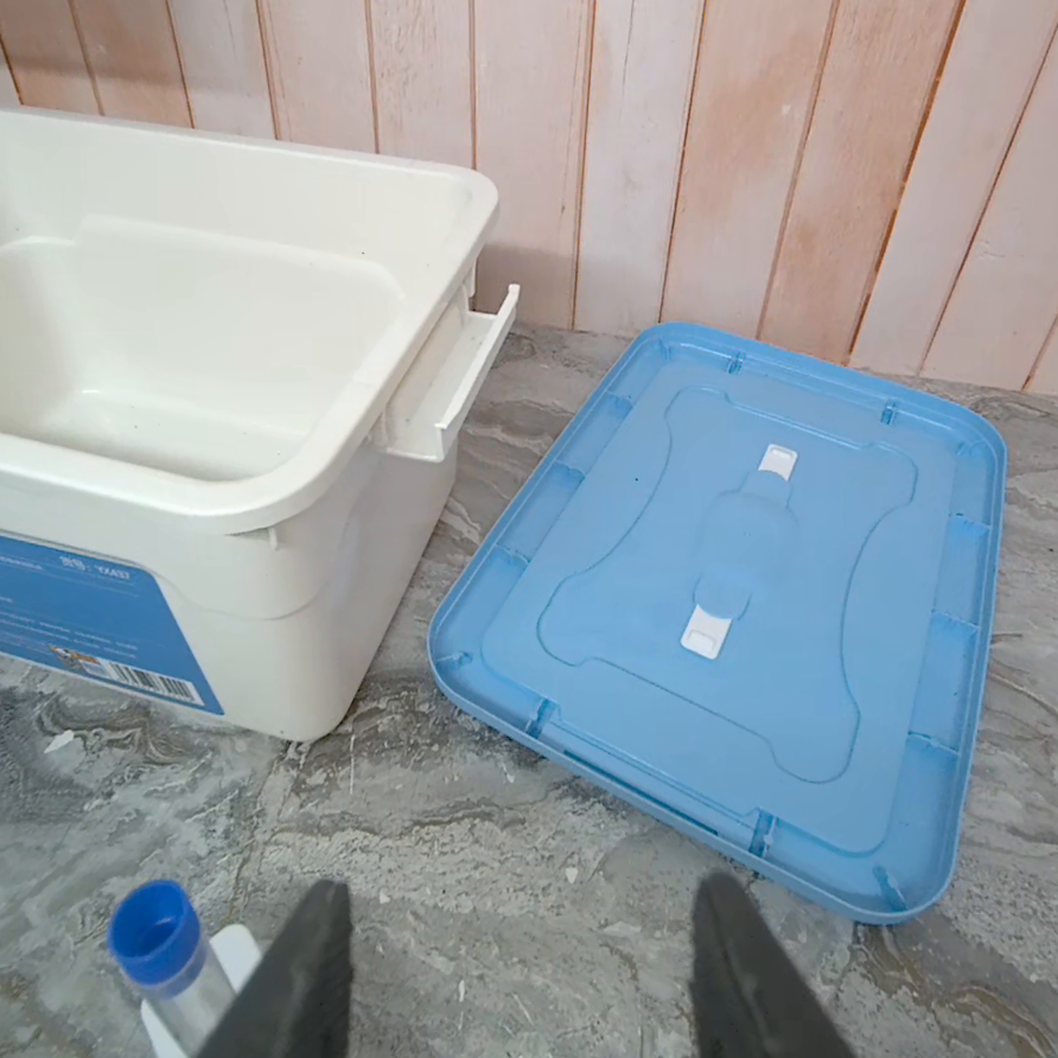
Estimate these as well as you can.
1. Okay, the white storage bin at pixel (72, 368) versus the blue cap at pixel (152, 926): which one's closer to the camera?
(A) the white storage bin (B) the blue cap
B
